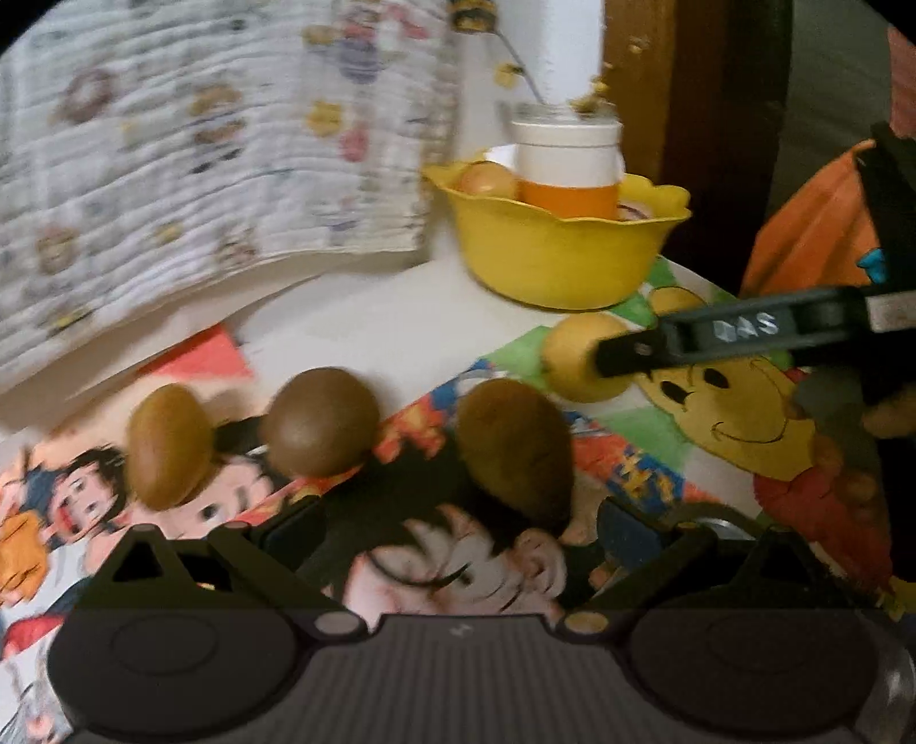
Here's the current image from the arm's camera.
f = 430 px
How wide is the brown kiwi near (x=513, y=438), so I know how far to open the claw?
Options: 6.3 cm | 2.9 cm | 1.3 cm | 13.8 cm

6.3 cm

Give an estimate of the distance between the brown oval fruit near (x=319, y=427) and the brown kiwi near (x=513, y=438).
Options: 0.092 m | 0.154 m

0.092 m

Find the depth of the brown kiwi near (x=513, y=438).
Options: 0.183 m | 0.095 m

0.183 m

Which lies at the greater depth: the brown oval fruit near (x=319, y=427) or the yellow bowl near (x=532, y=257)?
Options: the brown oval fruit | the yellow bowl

the yellow bowl

